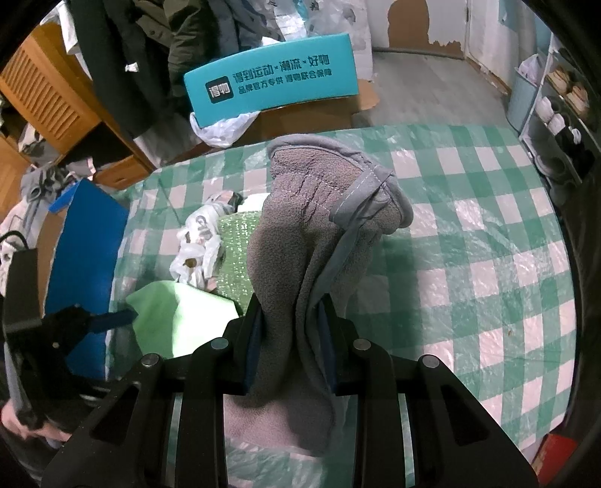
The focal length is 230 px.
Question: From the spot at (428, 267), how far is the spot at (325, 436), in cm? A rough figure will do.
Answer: 17 cm

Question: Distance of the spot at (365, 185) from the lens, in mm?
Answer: 102 mm

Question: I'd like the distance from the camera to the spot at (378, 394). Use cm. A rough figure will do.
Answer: 5 cm

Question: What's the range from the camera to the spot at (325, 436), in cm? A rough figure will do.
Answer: 10 cm

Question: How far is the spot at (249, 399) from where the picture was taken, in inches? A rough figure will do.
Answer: 4 in

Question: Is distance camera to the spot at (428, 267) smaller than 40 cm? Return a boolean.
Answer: True

